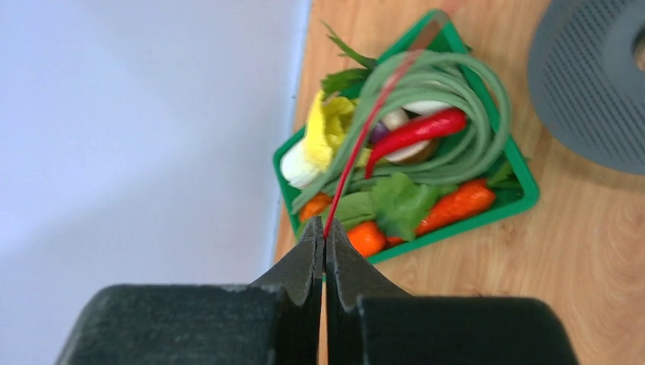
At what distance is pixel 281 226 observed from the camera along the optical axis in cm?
71.3

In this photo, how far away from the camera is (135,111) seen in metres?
0.499

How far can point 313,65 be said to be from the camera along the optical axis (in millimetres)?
616

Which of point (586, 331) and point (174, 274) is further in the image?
point (174, 274)

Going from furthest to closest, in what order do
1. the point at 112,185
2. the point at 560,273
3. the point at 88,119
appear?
the point at 112,185 → the point at 88,119 → the point at 560,273

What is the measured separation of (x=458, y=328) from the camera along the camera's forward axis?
1.23 inches

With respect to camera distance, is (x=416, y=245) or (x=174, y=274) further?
(x=174, y=274)

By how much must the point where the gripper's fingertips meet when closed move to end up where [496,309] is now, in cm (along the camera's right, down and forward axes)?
(1.8, -0.5, -11.7)

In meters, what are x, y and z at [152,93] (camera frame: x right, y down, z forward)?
(-0.274, -0.144, 0.508)

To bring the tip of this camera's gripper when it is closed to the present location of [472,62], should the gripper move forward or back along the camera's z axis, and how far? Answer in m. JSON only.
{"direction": "forward", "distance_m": 0.171}

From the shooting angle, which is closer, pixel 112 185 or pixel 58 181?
pixel 58 181

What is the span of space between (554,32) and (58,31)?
0.565 meters

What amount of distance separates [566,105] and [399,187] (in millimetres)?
181

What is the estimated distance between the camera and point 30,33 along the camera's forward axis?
0.403 metres

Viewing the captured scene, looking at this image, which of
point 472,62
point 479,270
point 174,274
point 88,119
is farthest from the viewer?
point 174,274

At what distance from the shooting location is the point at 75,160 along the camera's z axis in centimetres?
46.7

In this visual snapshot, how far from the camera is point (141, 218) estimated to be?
0.550 metres

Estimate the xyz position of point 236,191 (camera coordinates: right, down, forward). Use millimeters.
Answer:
(-182, 11, 655)

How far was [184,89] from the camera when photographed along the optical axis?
53.7 cm

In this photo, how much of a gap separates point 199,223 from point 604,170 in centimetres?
60.4

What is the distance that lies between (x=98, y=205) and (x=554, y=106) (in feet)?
1.980

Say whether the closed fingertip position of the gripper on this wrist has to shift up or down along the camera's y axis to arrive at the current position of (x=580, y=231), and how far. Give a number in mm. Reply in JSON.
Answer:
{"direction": "down", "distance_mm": 29}

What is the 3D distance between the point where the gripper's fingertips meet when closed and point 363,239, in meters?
0.302

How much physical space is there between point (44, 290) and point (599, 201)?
2.373 feet

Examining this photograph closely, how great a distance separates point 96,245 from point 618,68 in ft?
2.221

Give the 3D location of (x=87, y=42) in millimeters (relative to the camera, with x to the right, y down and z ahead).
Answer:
(-325, -193, 440)

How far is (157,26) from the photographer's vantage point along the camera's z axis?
487 millimetres
